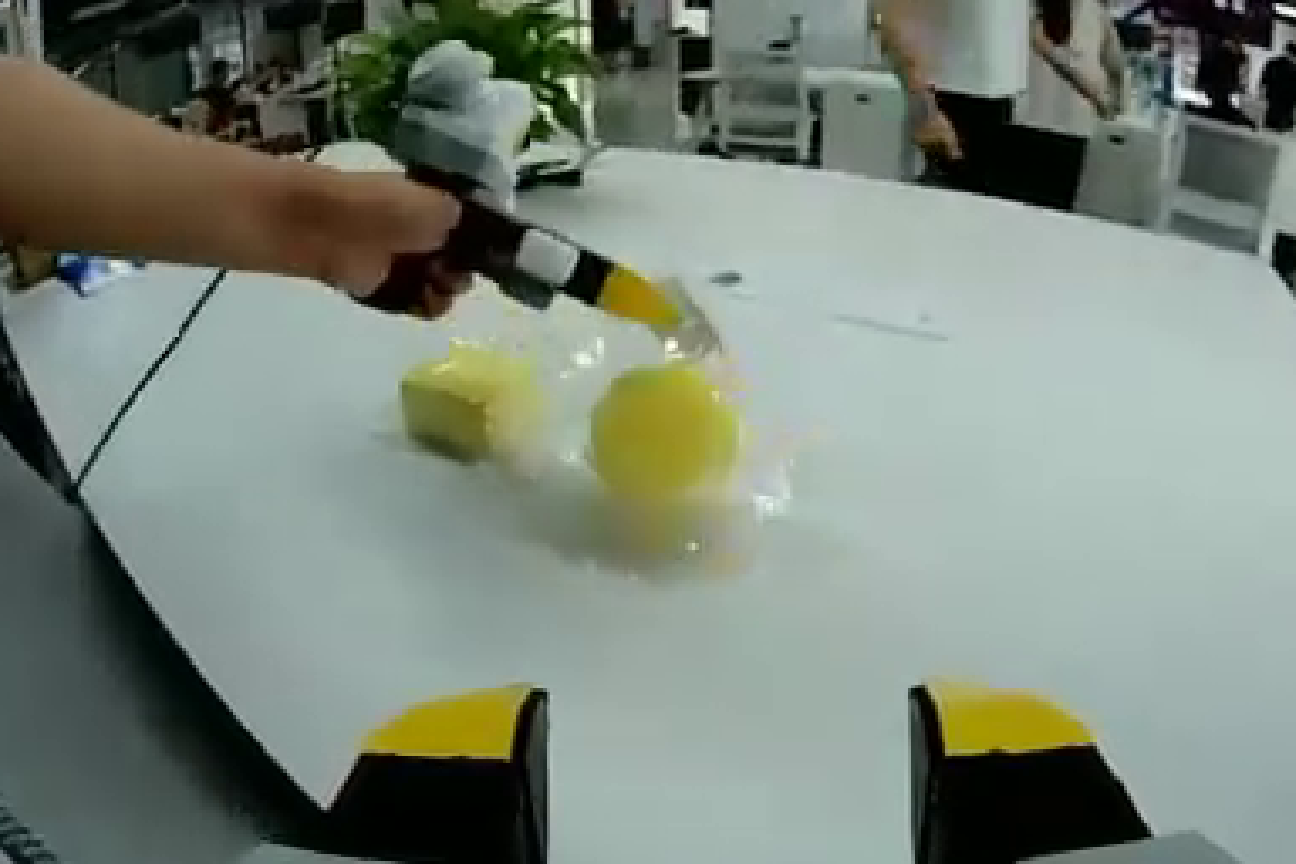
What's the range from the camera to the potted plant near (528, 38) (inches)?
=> ~33.9 in
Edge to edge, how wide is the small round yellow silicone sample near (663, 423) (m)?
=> ~0.080 m
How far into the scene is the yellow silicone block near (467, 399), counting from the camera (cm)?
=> ~44.1 cm
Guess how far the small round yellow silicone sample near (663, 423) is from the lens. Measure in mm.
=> ~373 mm
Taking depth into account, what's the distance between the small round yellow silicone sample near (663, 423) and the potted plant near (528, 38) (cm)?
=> ~72.6 cm
